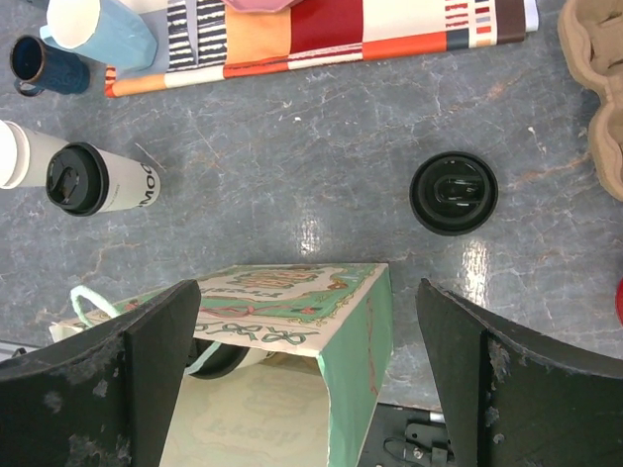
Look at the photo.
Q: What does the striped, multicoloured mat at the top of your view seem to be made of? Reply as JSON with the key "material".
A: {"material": "fabric"}
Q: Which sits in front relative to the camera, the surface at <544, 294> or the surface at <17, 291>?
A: the surface at <544, 294>
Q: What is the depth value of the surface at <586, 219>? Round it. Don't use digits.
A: sixteen inches
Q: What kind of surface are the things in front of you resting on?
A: A dark grey, stone-like surface
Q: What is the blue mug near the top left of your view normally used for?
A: It is normally used for holding drinks.
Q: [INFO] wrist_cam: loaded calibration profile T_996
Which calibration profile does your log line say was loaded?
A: T_996
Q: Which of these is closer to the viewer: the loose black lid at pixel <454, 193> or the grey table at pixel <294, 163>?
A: the loose black lid
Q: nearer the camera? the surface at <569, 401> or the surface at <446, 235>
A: the surface at <569, 401>
